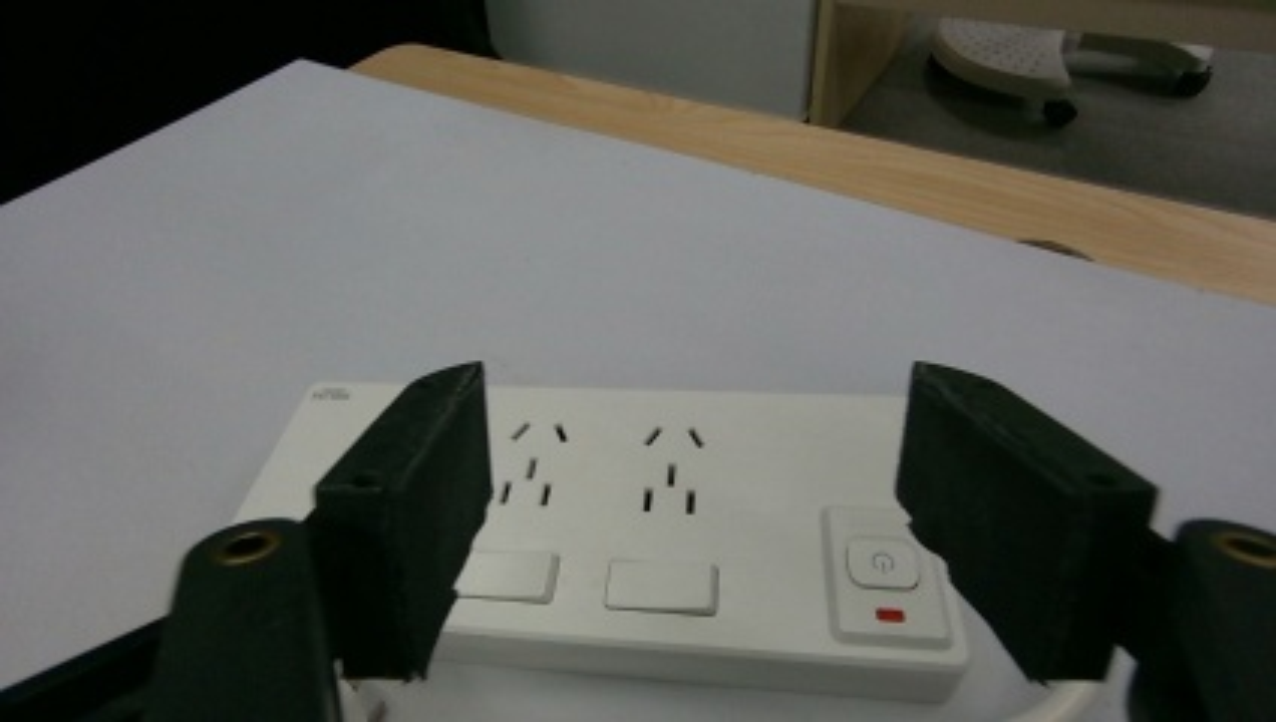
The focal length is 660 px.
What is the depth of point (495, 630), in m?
0.171
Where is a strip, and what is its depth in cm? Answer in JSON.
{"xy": [663, 527], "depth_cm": 18.6}
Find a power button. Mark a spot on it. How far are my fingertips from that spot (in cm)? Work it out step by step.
Where the fingertips would meet: pixel (688, 398), depth ≈ 11.2 cm
Power button: pixel (883, 570), depth ≈ 17.0 cm
Ahead = object depth − fingertip depth = 17.0 − 11.2 = 5.8 cm
Right of the fingertips ≈ 5.5 cm
Down from the fingertips ≈ 4.8 cm
Total distance = √(ahead² + right² + down²) = √(5.8² + 5.5² + 4.8²) = 9.3 cm
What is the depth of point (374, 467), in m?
0.071
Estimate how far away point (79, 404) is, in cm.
27.9
